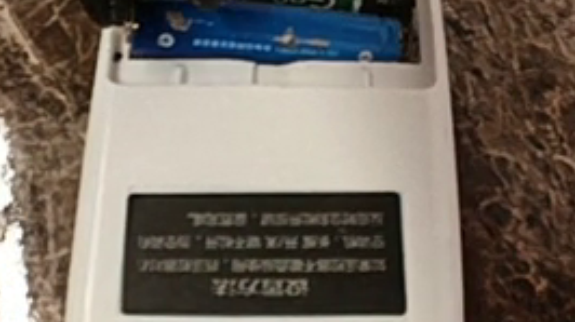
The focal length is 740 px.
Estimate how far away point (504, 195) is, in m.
0.116
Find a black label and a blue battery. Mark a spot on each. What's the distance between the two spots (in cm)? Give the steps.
Black label: pixel (316, 251), depth ≈ 9.6 cm
Blue battery: pixel (273, 35), depth ≈ 10.9 cm
Offset across the image ≈ 3.2 cm
Depth offset = 10.9 − 9.6 = 1.3 cm
Straight-line distance = √(offset across the image² + depth offset²) = √(3.2² + 1.3²) = 3.5 cm
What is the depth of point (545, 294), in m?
0.110
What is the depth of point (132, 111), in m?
0.104
